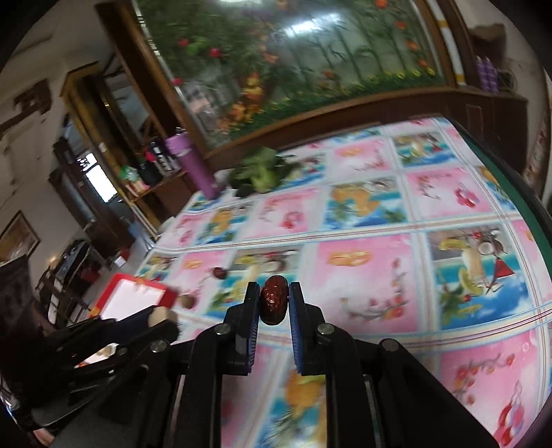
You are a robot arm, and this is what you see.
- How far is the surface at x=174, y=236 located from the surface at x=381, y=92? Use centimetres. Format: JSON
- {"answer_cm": 126.5}
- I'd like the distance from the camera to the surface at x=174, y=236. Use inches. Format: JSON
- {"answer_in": 21.0}
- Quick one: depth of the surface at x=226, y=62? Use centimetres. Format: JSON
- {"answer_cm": 100.4}
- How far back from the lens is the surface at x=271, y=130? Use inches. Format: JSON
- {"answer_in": 47.7}
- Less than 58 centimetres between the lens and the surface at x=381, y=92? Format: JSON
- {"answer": false}
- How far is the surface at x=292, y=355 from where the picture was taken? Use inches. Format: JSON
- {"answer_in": 7.3}
